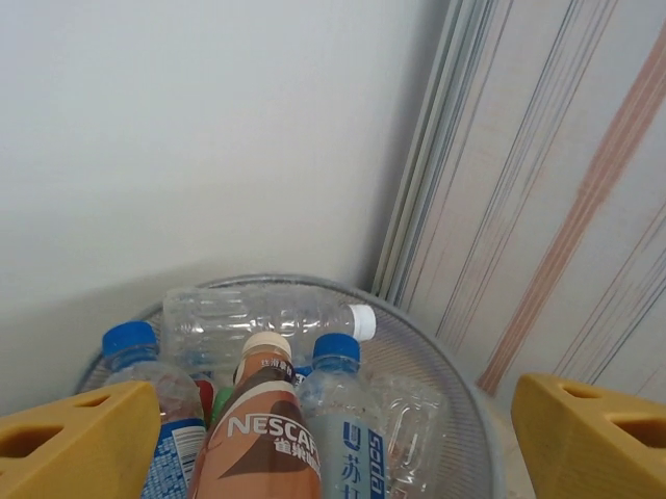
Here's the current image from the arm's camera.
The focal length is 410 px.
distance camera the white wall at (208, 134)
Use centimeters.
Looks like 49.2 cm.
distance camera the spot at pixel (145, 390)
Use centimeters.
Looks like 9.0 cm.
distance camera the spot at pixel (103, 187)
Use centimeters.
Looks like 44.2 cm.
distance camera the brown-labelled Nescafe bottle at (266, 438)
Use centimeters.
Looks like 17.0 cm.
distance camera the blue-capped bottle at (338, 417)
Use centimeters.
Looks like 22.0 cm.
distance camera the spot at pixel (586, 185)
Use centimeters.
Looks like 51.8 cm.
